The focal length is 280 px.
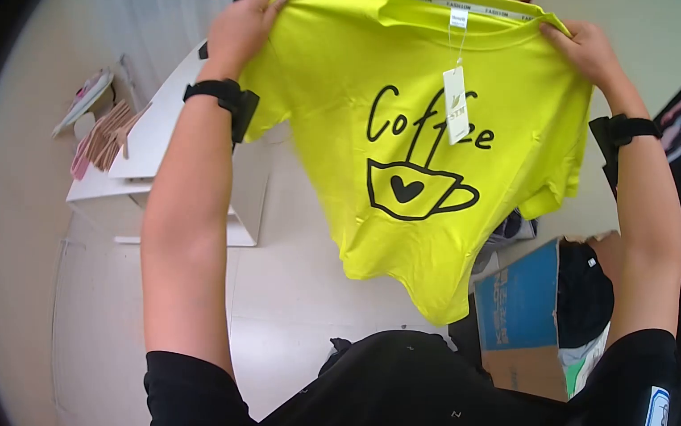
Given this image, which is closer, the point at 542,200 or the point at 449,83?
the point at 449,83

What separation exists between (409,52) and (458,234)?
0.340 meters

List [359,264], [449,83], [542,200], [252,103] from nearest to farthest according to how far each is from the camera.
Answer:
1. [449,83]
2. [252,103]
3. [542,200]
4. [359,264]

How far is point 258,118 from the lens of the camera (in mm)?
429

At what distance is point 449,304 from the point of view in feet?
1.715

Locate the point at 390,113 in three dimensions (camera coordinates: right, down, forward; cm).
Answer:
(7.3, -15.5, 40.3)

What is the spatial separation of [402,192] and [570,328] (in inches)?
24.16

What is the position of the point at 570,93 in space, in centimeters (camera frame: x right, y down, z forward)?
(29.6, -17.5, 24.7)

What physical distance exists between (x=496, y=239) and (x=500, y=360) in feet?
1.954

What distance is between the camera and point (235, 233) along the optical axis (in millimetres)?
1285

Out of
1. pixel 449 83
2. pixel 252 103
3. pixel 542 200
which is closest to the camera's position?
pixel 449 83

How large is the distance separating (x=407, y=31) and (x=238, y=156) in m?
1.445

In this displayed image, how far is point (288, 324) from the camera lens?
1355mm

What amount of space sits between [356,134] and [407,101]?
0.111m

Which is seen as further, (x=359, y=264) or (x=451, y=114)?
(x=359, y=264)

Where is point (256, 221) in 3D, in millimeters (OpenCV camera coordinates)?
(-474, 42, 1495)

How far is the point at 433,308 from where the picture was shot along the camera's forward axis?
0.551 metres

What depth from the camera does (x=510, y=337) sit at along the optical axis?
666 millimetres

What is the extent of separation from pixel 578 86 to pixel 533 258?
579mm

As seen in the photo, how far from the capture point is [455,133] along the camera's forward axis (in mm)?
340

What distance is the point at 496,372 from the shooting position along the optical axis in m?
0.731

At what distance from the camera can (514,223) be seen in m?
1.185
